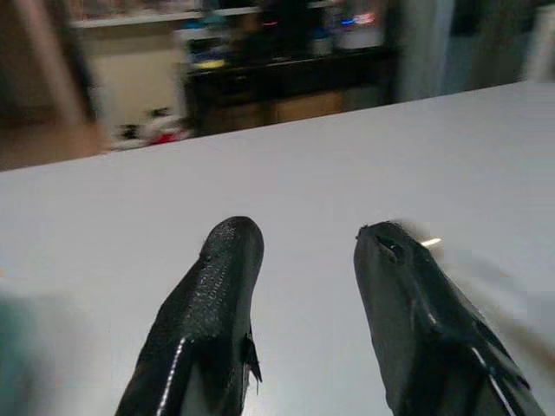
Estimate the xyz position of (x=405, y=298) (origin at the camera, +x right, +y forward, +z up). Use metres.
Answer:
(0.024, 0.068, -0.017)

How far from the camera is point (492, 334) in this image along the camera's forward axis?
0.065 metres

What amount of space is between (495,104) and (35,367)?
3.286 feet

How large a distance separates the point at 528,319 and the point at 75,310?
36.1 cm

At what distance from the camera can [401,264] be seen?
0.236 feet

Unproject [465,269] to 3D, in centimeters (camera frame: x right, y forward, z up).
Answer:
(16.3, 31.3, -5.3)

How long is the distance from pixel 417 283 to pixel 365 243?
0.084 feet

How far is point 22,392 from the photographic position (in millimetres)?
240

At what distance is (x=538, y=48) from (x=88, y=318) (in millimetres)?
1188

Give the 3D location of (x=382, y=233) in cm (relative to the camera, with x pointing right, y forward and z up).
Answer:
(2.4, 8.4, -0.6)

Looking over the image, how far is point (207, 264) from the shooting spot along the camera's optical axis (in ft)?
0.239

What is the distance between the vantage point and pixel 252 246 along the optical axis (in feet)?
0.281

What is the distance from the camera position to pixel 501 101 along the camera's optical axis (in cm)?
87.2

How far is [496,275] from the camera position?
0.303 meters

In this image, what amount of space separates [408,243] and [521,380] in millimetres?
31

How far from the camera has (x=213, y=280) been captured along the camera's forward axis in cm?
6.7

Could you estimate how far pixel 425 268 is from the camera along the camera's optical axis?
0.225ft
